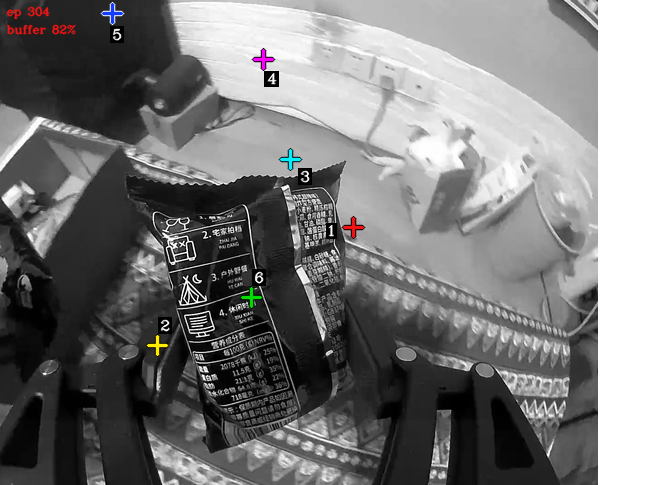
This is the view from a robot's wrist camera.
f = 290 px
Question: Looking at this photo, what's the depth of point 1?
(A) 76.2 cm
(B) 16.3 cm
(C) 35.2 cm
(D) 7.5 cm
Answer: A

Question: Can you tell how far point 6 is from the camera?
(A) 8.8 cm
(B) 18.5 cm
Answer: A

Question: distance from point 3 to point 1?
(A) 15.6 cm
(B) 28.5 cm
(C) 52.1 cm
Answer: B

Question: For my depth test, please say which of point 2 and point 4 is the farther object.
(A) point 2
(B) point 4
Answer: B

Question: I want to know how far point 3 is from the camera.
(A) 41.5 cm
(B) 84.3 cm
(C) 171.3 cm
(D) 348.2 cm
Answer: B

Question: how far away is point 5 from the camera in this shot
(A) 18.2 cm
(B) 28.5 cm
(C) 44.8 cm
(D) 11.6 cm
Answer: C

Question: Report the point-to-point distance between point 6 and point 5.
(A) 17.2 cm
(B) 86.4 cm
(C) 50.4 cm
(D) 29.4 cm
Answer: B

